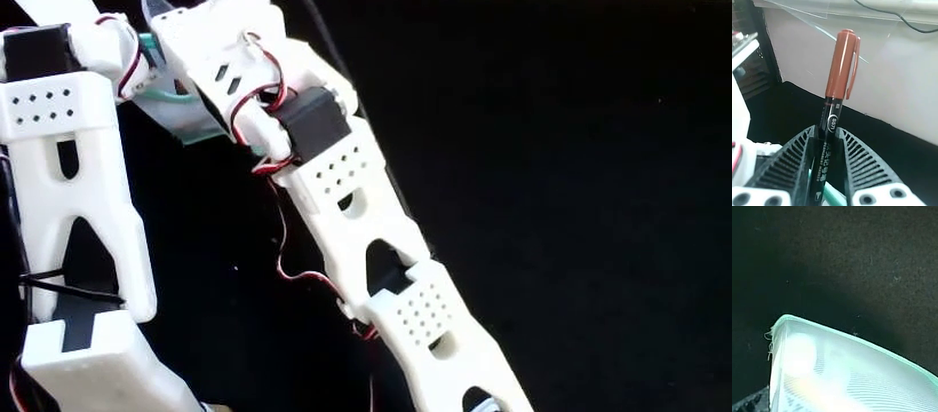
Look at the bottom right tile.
> Tell me how far into the scene point (745, 273) sits, measured from the camera.
About 19.8 cm.
> Any idea how far point (818, 248) is from point (745, 273)?
About 4.2 cm.
> Estimate how far from the lens point (912, 310) is.
About 21.7 cm.
> depth from camera for point (834, 285)
About 20.8 cm.
